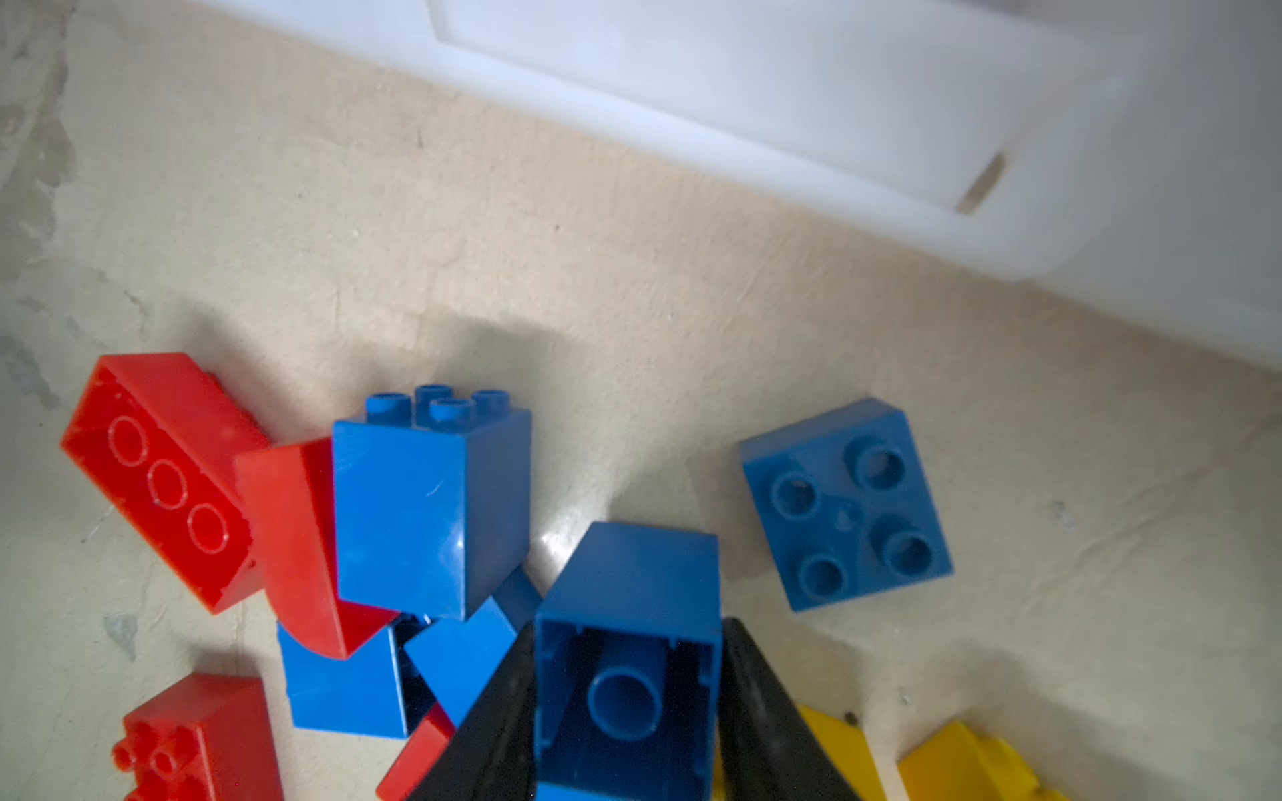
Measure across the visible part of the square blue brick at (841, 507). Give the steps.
Real size ≈ 3.3 cm
Endpoints: (765, 532), (926, 480)
Size in pixels = √((926 - 765)² + (532 - 480)²) = 169 px
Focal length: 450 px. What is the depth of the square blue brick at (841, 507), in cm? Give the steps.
Distance = focal length · real size / size in pixels = 450 · 3.3 / 169 = 8.8 cm
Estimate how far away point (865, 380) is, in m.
0.106
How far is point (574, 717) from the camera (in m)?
0.092
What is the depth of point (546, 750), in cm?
8.5
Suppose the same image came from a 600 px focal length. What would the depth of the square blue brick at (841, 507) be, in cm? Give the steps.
Distance = focal length · real size / size in pixels = 600 · 3.3 / 169 = 11.7 cm
